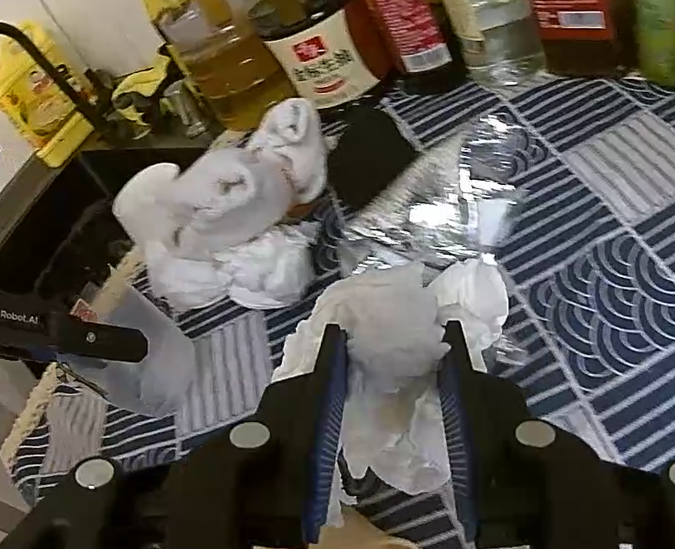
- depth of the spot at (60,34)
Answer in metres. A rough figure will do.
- 0.77 metres.
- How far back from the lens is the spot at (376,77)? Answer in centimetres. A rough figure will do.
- 42 centimetres.
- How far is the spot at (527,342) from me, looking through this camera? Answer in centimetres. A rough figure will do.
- 24 centimetres.
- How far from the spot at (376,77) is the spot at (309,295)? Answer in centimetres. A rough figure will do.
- 21 centimetres.
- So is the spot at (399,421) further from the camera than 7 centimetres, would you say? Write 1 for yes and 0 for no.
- 1
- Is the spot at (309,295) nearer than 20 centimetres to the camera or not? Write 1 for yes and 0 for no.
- 0
